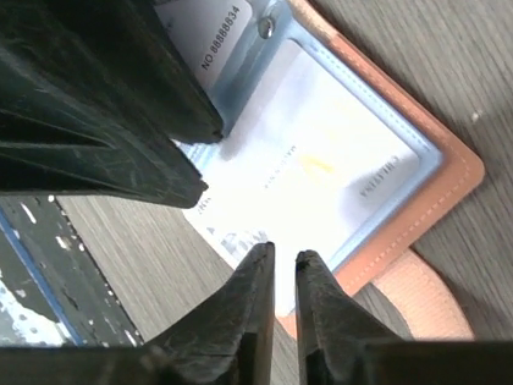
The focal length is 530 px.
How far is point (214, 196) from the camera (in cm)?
19.6
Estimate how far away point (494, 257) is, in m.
0.16
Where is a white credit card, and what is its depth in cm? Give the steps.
Location: (309, 166)
Edges: (234, 128), (351, 236)
Size in pixels = √((351 − 234)² + (236 − 128)²) = 159 px
Physical size ≈ 5.3 cm
Distance from the camera = focal length × physical size ÷ size in pixels = 530 × 5.3 ÷ 159 = 17.7 cm
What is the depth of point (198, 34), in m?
0.17
